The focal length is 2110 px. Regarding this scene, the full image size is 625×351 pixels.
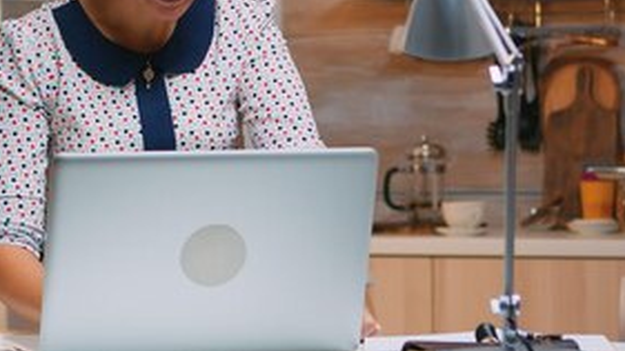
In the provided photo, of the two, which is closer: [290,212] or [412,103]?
[290,212]

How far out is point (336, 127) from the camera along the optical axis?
5.77 m

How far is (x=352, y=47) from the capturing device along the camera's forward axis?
5.75m

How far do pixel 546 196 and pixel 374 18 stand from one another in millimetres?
690

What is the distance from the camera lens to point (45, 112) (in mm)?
2923

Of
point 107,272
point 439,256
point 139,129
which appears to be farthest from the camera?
point 439,256

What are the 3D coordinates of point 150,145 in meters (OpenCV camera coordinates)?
(-0.23, -0.04, 2.93)

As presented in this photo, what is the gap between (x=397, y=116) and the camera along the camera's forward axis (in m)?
5.71

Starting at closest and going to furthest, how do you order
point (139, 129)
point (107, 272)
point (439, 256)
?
1. point (107, 272)
2. point (139, 129)
3. point (439, 256)

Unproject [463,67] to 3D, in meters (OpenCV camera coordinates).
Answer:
(0.41, -0.29, 5.66)

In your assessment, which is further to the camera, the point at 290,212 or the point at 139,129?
the point at 139,129

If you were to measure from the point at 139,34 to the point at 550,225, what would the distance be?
2582 millimetres

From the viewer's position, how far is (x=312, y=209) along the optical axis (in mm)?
2318

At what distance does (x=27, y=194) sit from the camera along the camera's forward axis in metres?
2.81

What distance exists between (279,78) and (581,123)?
8.48 feet

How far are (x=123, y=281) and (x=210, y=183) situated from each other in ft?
0.47

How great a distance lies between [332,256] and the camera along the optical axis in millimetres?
2348

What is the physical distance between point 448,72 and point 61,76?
9.33 feet

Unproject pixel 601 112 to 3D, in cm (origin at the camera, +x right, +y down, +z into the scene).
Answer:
(75, -16, 546)

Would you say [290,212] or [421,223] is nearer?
[290,212]

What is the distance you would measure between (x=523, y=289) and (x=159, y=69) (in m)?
2.21

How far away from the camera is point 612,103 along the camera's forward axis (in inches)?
215

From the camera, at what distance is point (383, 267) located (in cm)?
513
